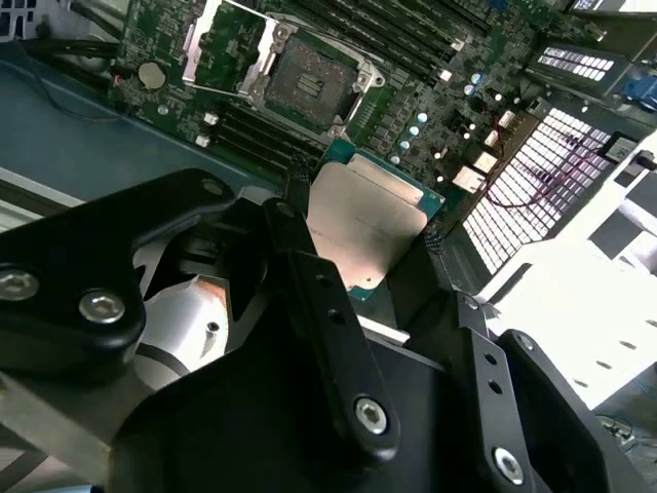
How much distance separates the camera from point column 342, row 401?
~6.1 centimetres

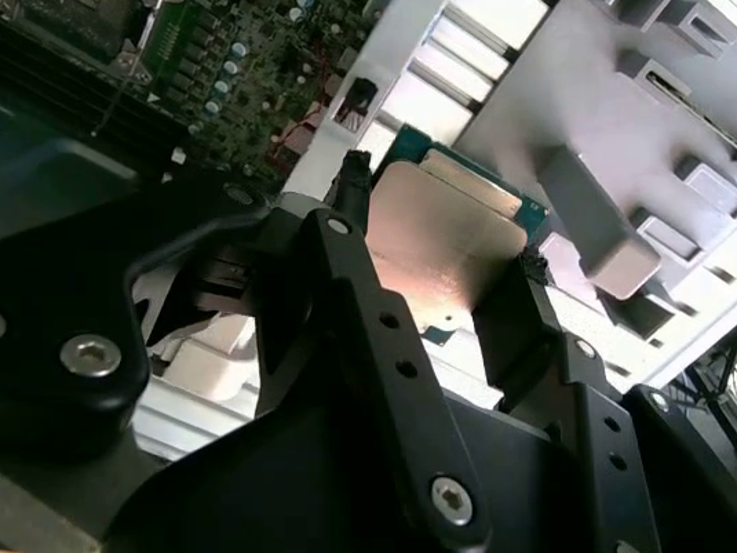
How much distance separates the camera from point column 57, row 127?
~36.4 centimetres

